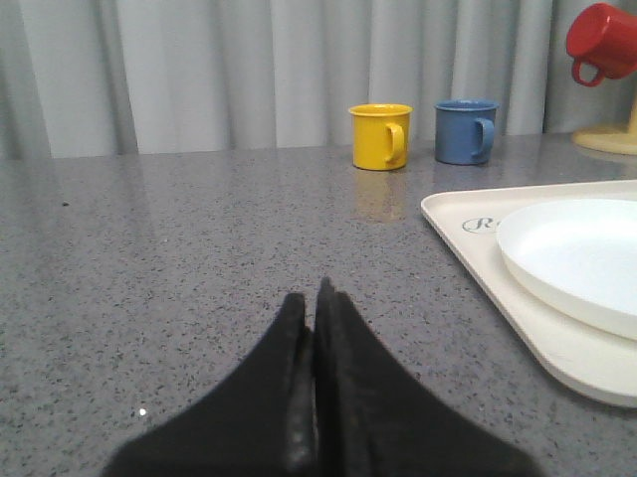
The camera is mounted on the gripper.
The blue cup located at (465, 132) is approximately 8 centimeters in width.
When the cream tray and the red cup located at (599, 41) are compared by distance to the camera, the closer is the cream tray.
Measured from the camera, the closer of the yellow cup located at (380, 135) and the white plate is the white plate.
